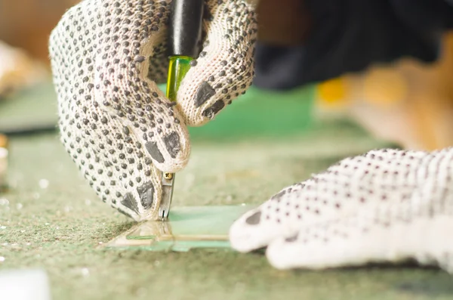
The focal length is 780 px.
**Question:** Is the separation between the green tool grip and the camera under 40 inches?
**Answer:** Yes

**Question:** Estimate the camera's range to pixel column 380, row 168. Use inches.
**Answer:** Approx. 13.7 inches

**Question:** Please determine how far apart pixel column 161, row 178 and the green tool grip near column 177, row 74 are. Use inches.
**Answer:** Approx. 2.0 inches

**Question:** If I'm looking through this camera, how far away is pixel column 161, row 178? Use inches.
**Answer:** Approx. 14.8 inches

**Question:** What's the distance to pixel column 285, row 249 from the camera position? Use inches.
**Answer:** Approx. 13.1 inches

